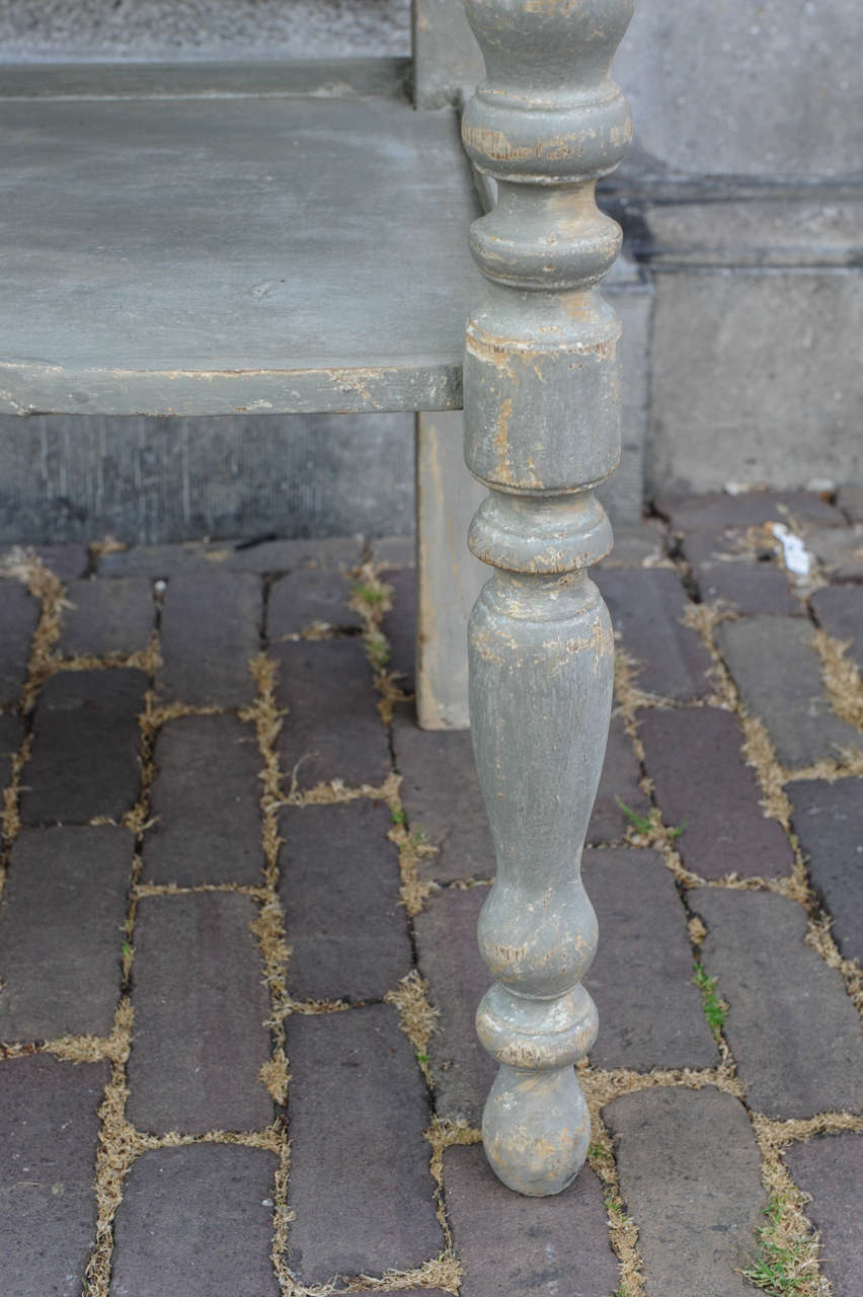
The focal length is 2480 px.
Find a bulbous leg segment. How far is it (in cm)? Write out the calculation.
Location: (535, 1129)
Opposite edges: (534, 1071), (538, 1196)
Apparent span = sqrt((538 - 534)^2 + (1196 - 1071)^2) = 125 px
Physical span: about 8.0 cm
Depth = focal length * physical span / apparent span = 2480 * 8.0 / 125 = 158.7 cm
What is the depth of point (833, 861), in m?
1.92
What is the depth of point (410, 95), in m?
1.95
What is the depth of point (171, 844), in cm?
194.1
